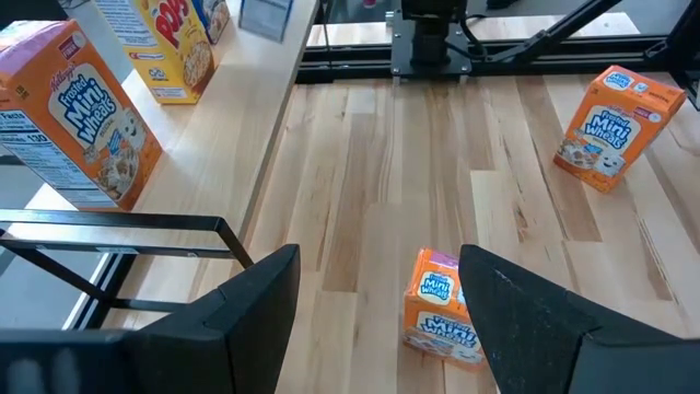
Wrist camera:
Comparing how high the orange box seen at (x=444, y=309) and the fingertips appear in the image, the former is lower.
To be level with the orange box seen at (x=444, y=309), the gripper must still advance 10 cm.
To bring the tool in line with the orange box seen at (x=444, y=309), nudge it right.
